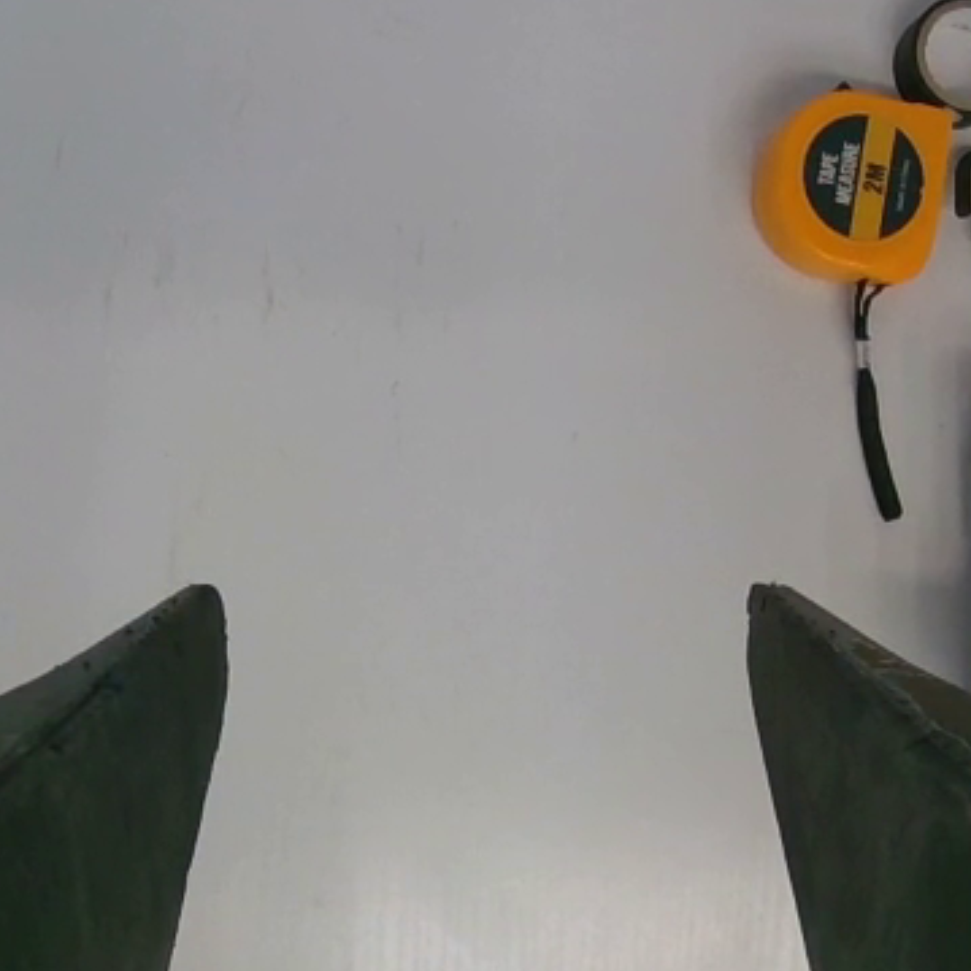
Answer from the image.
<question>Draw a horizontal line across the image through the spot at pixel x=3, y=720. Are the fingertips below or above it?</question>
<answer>Above.</answer>
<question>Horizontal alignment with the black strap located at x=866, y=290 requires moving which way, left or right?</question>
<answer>Right.</answer>
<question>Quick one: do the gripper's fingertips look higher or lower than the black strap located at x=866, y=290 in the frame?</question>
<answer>Lower.</answer>
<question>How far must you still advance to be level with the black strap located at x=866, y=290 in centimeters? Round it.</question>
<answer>19 centimeters.</answer>
